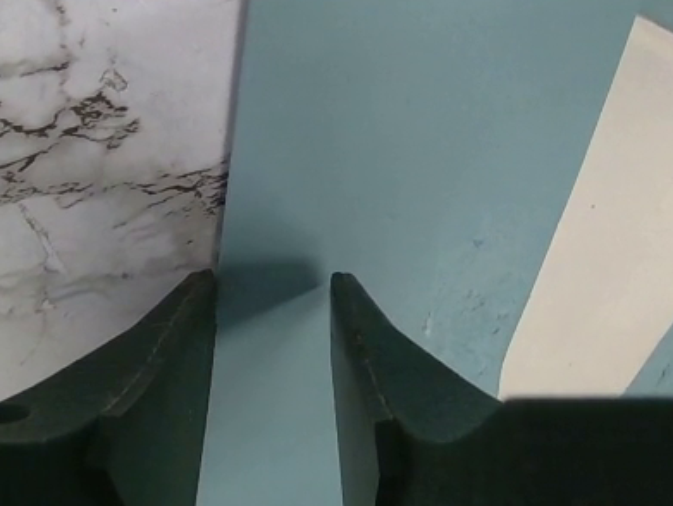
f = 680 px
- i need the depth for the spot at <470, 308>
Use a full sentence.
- The camera sees the spot at <470, 308> at a depth of 180 millimetres.
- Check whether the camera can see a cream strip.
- yes
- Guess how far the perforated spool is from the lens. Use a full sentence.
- I can't see the perforated spool here.
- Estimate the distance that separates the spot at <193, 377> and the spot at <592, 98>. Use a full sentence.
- From the spot at <193, 377> to the spot at <592, 98> it is 116 millimetres.
